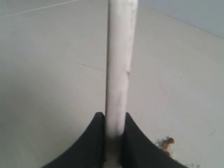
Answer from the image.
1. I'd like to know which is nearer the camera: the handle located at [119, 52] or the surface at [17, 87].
the handle located at [119, 52]
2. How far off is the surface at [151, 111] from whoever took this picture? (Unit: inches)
11 in
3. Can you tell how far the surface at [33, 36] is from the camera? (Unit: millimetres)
457 mm
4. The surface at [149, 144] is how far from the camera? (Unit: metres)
0.08 m
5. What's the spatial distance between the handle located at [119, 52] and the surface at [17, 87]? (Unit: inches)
12 in
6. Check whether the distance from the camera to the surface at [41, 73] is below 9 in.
no
